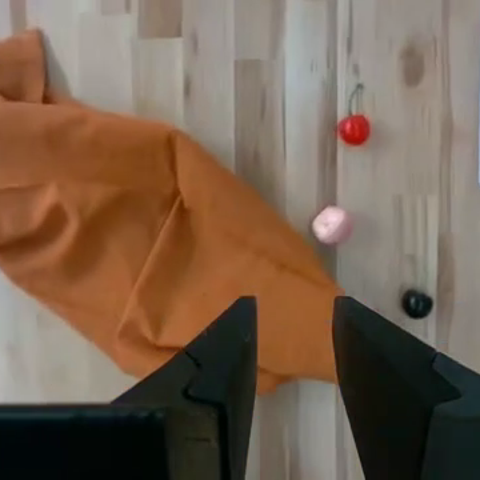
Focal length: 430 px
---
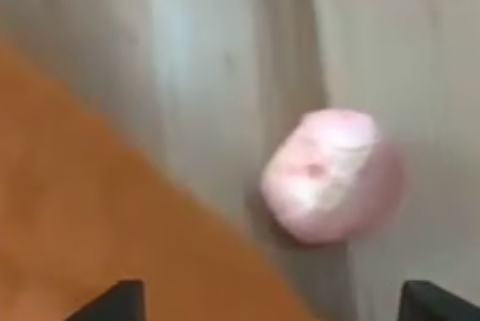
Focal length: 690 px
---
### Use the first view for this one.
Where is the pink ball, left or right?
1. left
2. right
2

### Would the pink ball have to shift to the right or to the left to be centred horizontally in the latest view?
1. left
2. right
1

